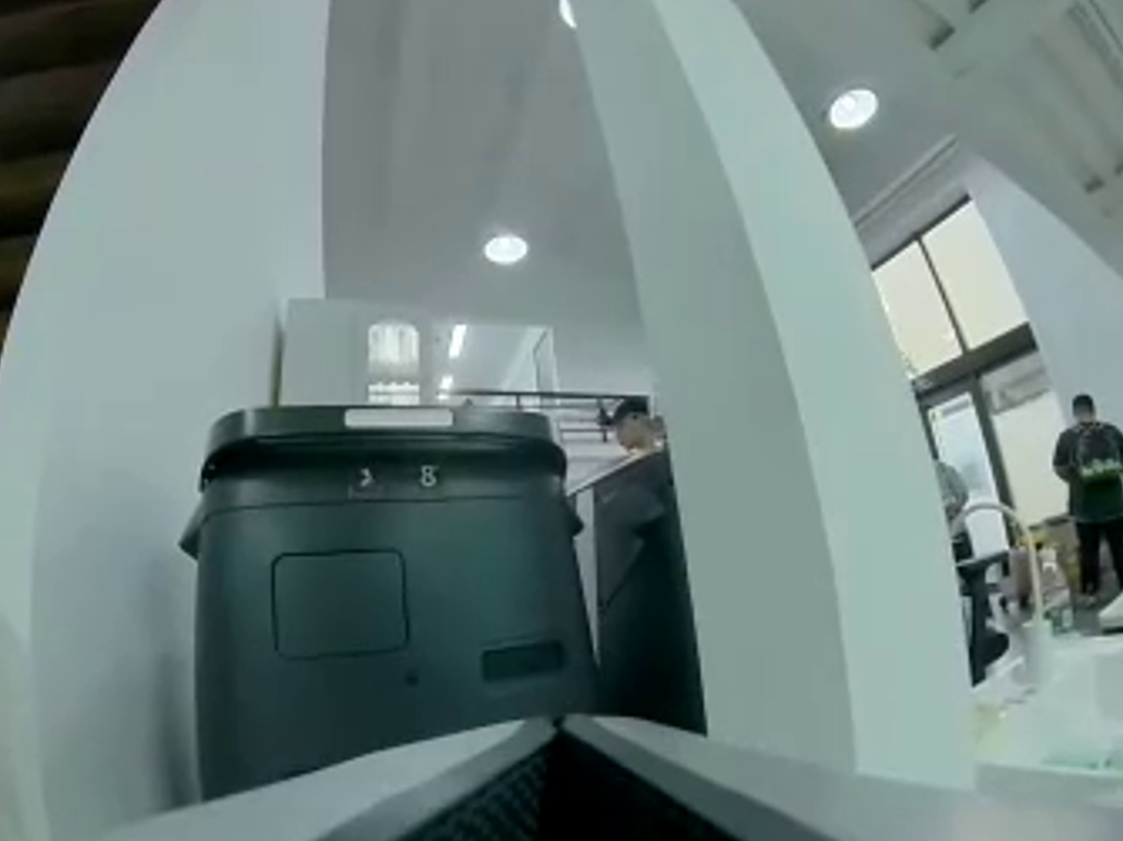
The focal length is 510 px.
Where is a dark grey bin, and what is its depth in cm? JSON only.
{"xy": [387, 601], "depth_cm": 58.1}
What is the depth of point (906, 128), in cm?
373.6
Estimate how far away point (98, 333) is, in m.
0.532
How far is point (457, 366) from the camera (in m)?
5.880
